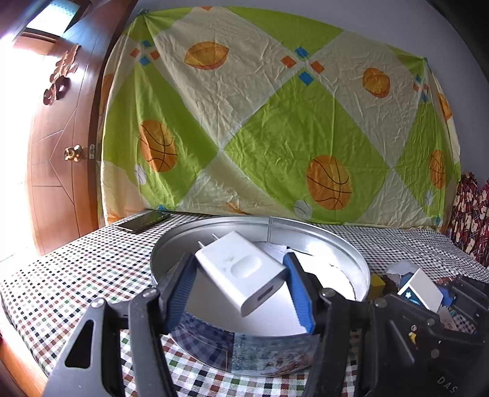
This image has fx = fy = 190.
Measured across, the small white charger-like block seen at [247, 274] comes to 0.034 m.
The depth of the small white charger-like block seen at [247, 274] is 0.099 m.
